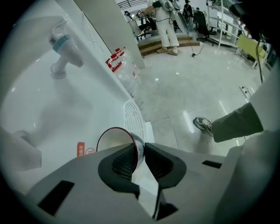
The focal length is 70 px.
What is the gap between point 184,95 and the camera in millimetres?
667

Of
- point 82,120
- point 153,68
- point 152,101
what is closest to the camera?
point 82,120

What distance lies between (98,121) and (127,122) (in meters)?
0.10

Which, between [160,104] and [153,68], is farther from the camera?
[153,68]

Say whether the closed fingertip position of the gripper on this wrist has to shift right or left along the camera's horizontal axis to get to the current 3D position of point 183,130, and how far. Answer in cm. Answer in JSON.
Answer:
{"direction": "right", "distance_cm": 38.5}

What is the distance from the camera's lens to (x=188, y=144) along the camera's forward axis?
0.46 metres

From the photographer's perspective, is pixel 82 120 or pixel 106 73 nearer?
pixel 82 120

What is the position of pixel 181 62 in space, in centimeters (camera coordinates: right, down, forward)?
(77.5, -90.9, 94.6)

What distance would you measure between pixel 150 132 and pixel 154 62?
1378mm

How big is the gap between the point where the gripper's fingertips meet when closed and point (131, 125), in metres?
0.12

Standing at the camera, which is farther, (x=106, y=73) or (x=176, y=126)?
(x=176, y=126)

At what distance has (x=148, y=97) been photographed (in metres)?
0.82

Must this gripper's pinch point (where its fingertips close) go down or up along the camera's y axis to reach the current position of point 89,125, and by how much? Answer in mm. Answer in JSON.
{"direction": "up", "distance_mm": 23}

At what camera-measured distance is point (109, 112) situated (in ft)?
0.60

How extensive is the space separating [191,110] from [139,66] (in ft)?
3.85

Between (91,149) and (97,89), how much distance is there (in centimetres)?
14.4

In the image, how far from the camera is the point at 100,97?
0.530 ft

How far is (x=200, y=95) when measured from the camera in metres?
0.59

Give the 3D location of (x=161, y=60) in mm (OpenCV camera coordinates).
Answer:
(457, -1086, 1169)

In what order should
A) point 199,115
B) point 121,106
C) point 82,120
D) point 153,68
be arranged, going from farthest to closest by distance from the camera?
point 153,68 → point 199,115 → point 121,106 → point 82,120

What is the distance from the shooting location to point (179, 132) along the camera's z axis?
0.53m

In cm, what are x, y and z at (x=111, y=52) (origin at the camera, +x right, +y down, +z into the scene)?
(-49.8, -102.0, 86.6)

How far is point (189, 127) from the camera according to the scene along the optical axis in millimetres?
517

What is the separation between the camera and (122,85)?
0.712ft

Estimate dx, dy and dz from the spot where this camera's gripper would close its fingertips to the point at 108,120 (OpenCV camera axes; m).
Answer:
(-0.096, -0.025, 0.065)

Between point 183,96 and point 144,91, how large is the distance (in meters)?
0.50

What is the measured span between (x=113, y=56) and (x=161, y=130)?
92.7 centimetres
